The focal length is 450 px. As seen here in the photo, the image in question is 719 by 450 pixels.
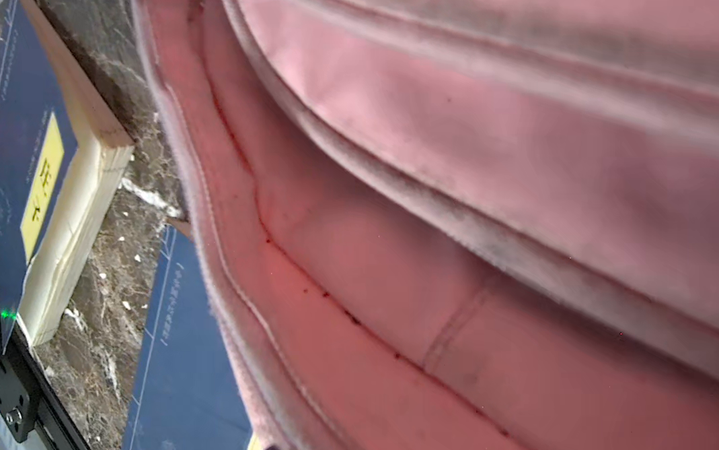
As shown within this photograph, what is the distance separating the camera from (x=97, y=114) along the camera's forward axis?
0.221m

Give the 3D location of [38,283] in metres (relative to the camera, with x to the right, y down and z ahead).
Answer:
(-0.206, 0.035, 0.265)

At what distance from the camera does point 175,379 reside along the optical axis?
232 mm

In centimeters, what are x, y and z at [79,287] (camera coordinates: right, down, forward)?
(-18.9, 4.0, 28.2)

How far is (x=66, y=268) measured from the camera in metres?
0.261

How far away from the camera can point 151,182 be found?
0.226 meters

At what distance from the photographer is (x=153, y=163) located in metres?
0.222

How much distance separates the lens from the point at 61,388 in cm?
32.1

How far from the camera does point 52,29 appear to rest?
240 mm

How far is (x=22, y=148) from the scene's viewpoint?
25.6 cm

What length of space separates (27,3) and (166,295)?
7.28 inches

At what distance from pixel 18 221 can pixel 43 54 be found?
107 millimetres

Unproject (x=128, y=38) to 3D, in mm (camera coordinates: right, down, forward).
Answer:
(-117, -88, 213)

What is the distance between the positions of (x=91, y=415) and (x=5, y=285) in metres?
0.108

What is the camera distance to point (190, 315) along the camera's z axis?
0.710 feet
